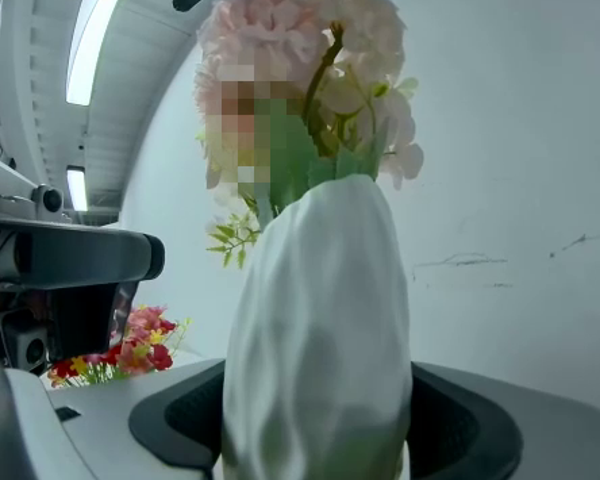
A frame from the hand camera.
Q1. How much distance separates the camera from the surface at (399, 437)?
A1. Its depth is about 1.8 in.

Q2. How far into the scene is the surface at (456, 93), counting from the camera?
A2. It's about 6.0 in away.

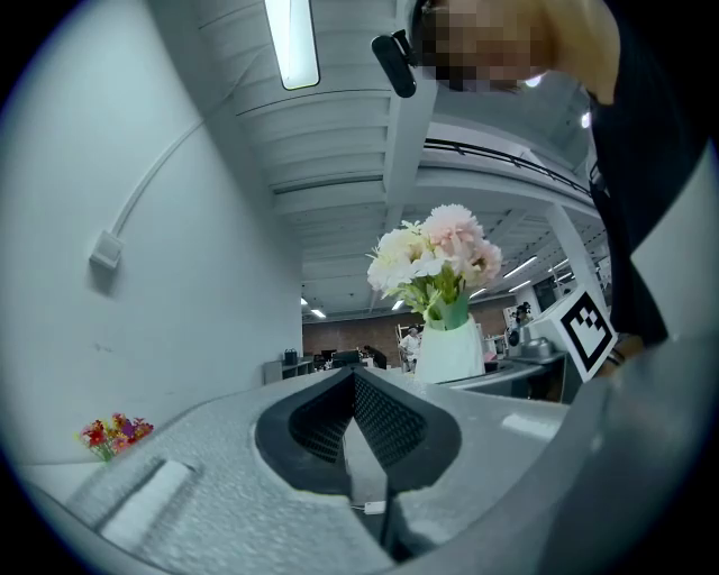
Q3. How much distance separates the camera from the surface at (221, 277)?
A3. Its depth is about 31.1 in.

Q4. How far into the scene is the surface at (242, 239), counting from the camera?
A4. It's about 38.9 in away.

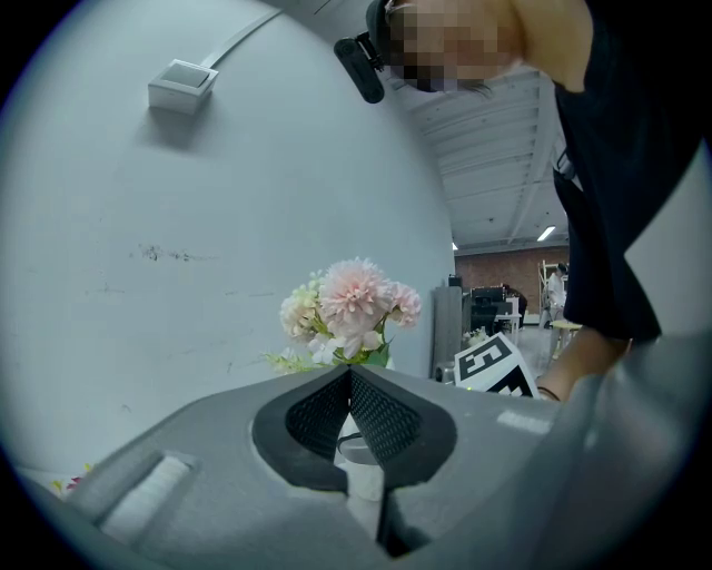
Q5. How much distance separates the camera from the surface at (488, 296)?
A5. Its depth is about 92.5 in.

Q6. How far into the scene is the surface at (466, 273), counting from the camera?
A6. It's about 136.1 in away.

